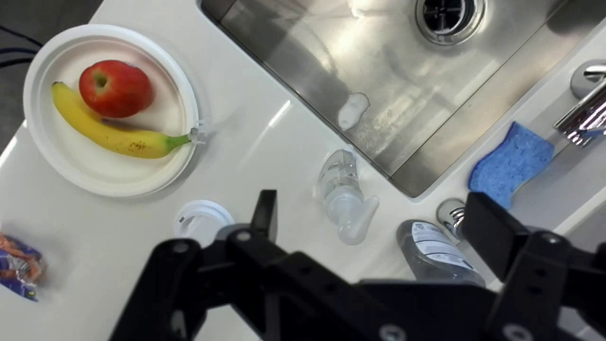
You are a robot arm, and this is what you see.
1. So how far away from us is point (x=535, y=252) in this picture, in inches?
4.3 inches.
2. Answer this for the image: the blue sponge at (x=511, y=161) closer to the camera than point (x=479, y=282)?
No.
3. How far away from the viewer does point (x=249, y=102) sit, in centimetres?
The camera is 47.1 centimetres from point (x=249, y=102).
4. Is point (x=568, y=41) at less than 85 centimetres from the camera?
Yes.
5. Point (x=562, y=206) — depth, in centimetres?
Roughly 42.5 centimetres.
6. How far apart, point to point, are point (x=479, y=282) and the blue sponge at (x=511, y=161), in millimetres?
Looks like 191 millimetres.
